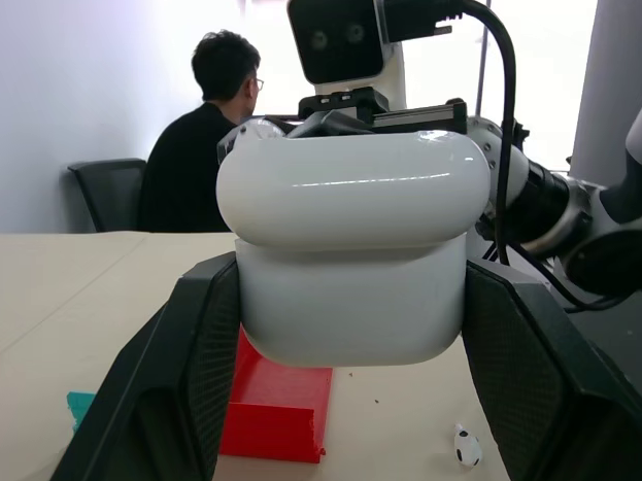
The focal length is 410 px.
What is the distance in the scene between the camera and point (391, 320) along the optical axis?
87 millimetres

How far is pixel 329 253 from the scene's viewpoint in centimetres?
8.4

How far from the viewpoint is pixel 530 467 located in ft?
0.21

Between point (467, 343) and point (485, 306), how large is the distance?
0.01 meters

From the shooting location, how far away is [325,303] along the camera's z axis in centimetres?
8.7

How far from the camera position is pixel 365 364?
9.2 centimetres

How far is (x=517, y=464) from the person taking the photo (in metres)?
0.07

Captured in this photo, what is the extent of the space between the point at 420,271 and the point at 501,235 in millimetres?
188

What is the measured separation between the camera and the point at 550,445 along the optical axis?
62mm

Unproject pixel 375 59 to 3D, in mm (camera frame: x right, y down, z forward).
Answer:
(25, -84, 188)

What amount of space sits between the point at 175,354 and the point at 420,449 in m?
0.28

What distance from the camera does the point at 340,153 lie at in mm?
79

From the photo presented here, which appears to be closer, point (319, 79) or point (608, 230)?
point (319, 79)

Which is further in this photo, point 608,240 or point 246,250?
point 608,240

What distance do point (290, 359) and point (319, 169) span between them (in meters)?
0.04

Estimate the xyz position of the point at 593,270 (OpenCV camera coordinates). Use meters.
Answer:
(0.194, 0.021, 0.288)

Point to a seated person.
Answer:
(200, 146)

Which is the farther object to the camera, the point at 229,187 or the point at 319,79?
the point at 319,79
